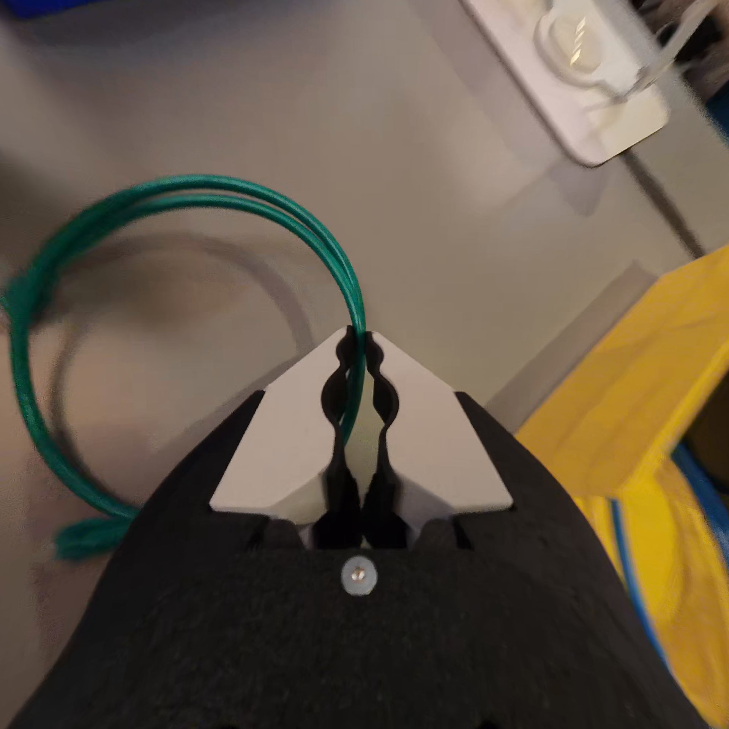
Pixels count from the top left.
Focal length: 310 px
the bin at (631,394) distance from lens ... 15.8 cm
the point at (533,497) distance from lens ... 6.5 cm
the point at (616,544) distance from lens ... 15.0 cm
the grey table at (355,118) distance from lens ... 23.5 cm
the point at (371,475) distance from lens ... 18.9 cm
the point at (360,433) distance from lens ... 19.2 cm
the point at (24,46) depth ... 18.4 cm
